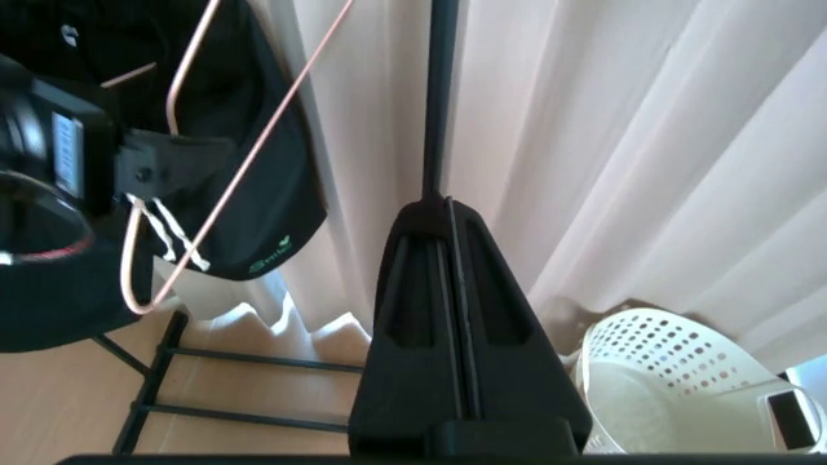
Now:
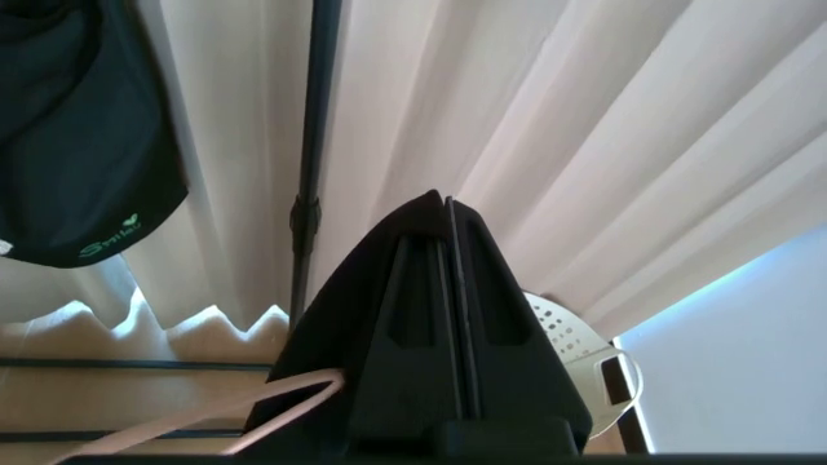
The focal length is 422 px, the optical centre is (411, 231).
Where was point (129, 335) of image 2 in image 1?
[283, 335]
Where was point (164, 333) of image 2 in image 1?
[309, 336]
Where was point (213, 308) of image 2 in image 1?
[348, 315]
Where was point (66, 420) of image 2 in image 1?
[238, 403]
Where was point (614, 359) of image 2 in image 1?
[787, 395]
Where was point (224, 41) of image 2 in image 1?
[355, 85]
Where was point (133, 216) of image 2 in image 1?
[286, 237]
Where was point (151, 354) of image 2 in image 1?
[300, 354]
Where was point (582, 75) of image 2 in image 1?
[720, 75]
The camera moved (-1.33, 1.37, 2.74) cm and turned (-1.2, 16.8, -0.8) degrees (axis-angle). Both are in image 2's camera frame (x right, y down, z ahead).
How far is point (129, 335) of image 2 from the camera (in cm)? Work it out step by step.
Same point in image 1: (283, 335)
Lens distortion: small
Without the rotation = (283, 335) rotated by (1.2, -16.8, 0.8) degrees = (129, 337)
Disparity in y = 337 − 335 = 2 px, too small to triangulate
Depth ≈ 110.1 cm
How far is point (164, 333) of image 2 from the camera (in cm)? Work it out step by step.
Same point in image 1: (309, 336)
Lens distortion: small
Without the rotation = (309, 336) rotated by (1.2, -16.8, 0.8) degrees = (163, 337)
Disparity in y = 337 − 333 = 4 px, too small to triangulate
Depth ≈ 112.6 cm
